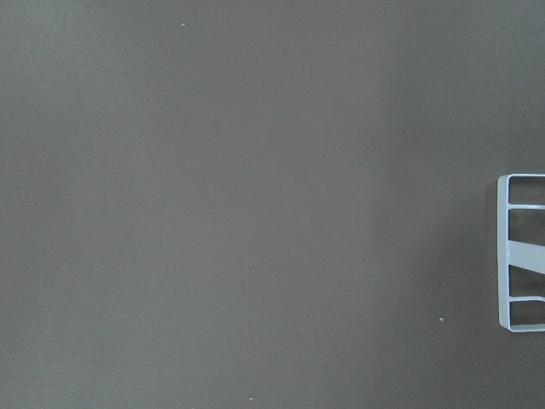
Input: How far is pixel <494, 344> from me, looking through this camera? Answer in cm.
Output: 33.7 cm
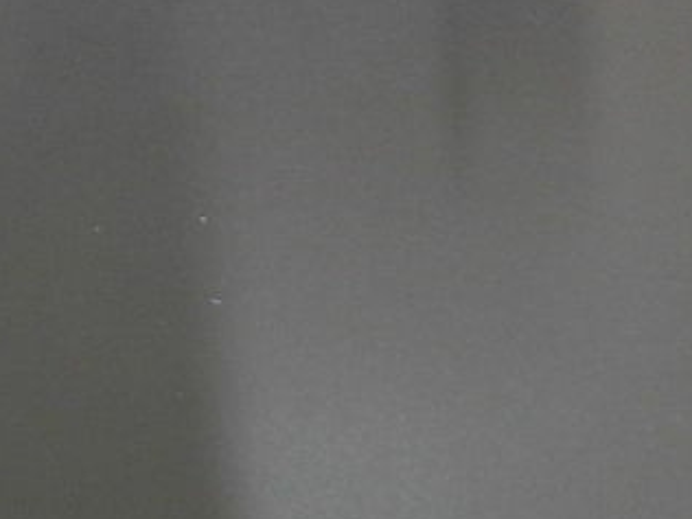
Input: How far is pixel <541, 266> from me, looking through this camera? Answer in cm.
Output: 30.8 cm
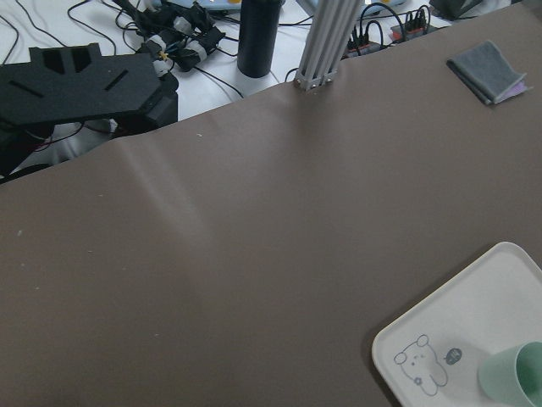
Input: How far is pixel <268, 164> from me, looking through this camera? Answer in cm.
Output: 59.4 cm
